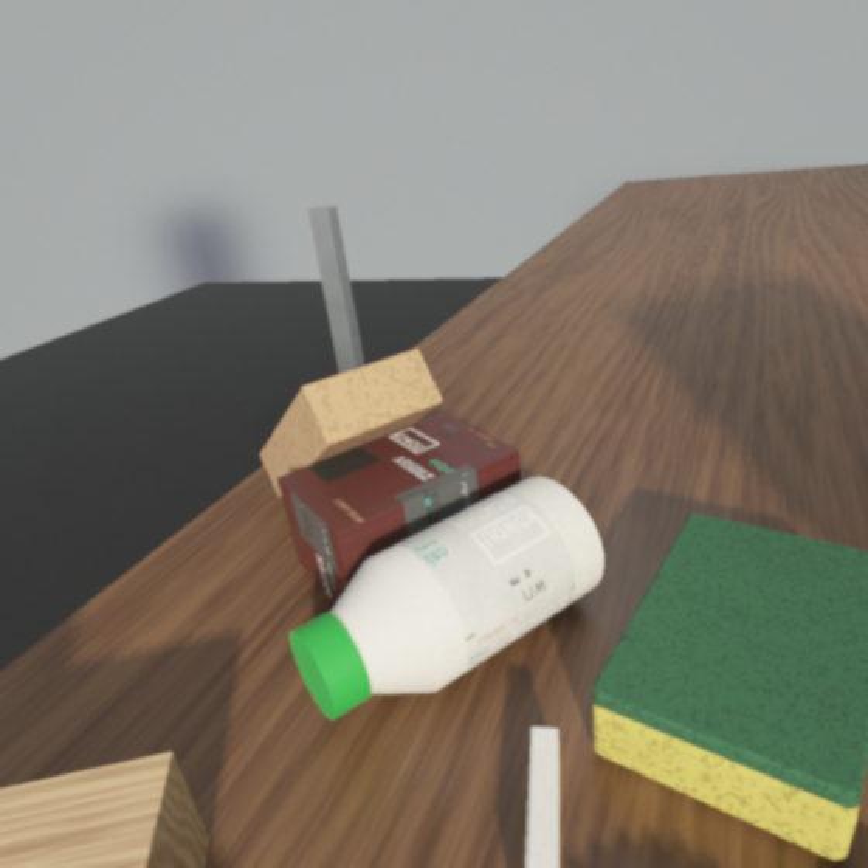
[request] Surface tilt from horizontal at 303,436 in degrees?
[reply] around 90°
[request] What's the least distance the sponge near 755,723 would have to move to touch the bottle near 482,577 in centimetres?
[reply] around 2 cm
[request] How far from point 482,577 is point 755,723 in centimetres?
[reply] around 9 cm
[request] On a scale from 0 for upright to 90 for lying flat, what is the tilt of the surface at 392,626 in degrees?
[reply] around 39°
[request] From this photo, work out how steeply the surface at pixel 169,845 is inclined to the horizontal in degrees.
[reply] around 90°
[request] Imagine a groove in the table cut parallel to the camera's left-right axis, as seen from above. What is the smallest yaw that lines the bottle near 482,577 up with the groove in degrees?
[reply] around 35°
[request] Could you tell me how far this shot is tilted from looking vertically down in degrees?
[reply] around 64°
